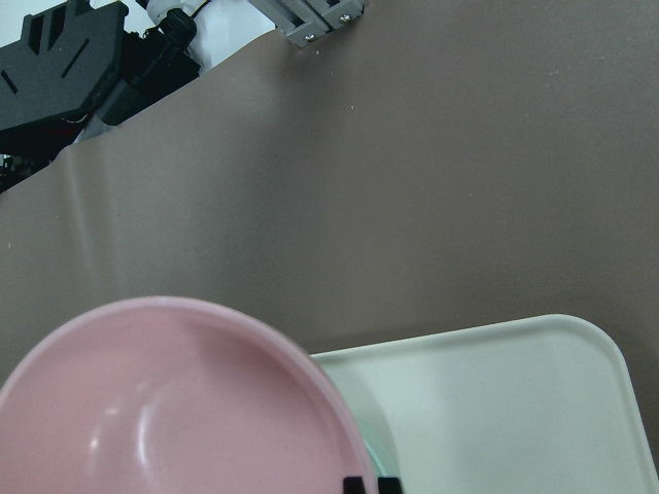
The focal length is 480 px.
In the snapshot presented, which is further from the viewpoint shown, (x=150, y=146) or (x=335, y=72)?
(x=150, y=146)

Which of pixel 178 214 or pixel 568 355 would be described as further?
pixel 178 214

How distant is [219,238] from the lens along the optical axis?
436mm

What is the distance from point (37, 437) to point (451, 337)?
24.0 centimetres

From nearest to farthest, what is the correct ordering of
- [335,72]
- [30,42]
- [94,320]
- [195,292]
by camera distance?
[94,320] → [335,72] → [195,292] → [30,42]

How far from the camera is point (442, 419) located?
1.055 feet

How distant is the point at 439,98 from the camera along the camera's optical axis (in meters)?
0.345

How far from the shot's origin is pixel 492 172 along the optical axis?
12.67 inches

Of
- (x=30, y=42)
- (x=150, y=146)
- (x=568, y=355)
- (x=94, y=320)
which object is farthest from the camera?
(x=30, y=42)

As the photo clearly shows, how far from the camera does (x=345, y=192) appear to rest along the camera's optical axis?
37.6cm

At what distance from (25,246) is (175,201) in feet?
0.863

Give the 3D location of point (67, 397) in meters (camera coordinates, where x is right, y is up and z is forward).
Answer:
(-0.106, -0.061, 0.191)

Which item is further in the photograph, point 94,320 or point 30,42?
point 30,42

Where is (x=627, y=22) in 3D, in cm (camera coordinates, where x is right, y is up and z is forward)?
(18.2, 13.7, 29.0)

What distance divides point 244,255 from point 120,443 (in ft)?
0.767

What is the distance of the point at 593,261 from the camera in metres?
0.288

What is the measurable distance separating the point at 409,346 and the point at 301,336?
9.3 cm

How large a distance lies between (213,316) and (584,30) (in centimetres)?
28.8

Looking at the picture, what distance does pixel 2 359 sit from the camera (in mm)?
595

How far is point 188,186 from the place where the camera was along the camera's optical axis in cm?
46.1

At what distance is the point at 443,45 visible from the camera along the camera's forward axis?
34.6 cm

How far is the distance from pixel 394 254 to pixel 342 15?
193 mm

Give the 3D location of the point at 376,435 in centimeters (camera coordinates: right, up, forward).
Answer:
(3.3, -13.7, 34.3)
